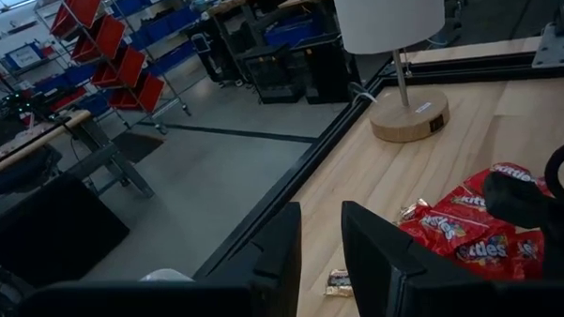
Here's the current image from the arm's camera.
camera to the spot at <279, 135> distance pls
About 262.2 cm.
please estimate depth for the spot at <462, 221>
About 31.0 cm.
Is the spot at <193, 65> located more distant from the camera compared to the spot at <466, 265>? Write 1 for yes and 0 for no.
1
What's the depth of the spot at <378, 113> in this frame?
About 58.0 cm.
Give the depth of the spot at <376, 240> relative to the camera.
About 7.3 cm.
